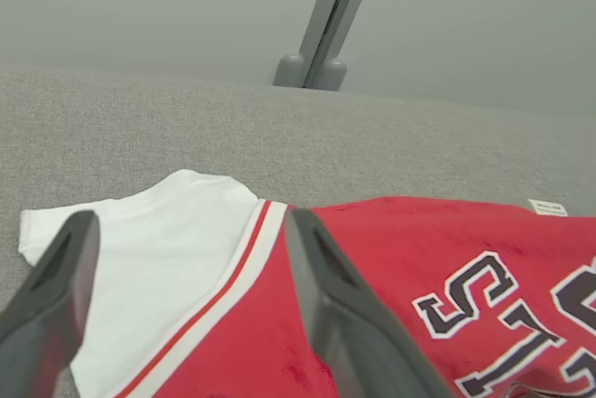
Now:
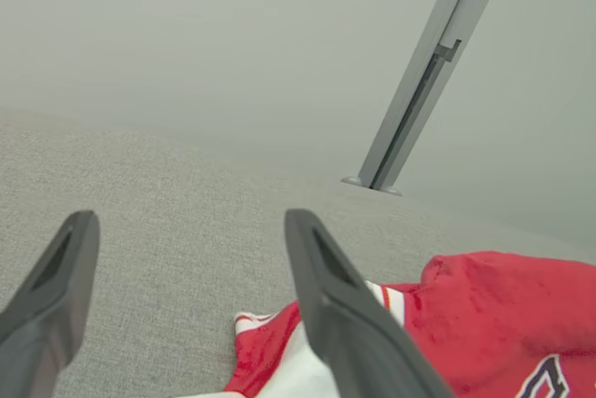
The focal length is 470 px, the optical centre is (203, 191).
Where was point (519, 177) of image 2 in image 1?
[472, 24]
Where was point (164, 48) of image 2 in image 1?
out of view
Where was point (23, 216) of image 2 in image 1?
out of view
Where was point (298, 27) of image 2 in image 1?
out of view
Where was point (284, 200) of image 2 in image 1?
[221, 145]
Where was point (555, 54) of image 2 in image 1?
out of view
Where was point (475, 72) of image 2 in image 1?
out of view
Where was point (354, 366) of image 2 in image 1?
on the gripper
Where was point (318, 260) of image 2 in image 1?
on the gripper
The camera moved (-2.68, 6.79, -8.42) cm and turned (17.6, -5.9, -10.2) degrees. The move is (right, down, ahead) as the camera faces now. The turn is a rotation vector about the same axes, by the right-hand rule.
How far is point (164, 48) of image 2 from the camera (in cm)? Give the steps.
Match in image 1: out of view, so can't triangulate
Estimated depth ≈ 75.6 cm
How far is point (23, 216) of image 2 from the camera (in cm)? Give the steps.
Match in image 1: out of view, so can't triangulate
Estimated depth ≈ 31.6 cm
